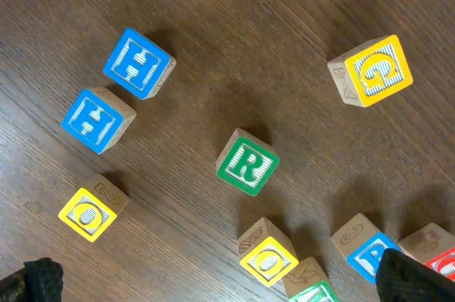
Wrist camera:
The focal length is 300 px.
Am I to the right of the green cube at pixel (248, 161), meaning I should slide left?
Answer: No
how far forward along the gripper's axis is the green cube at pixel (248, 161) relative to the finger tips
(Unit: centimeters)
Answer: 9.9 cm or so.
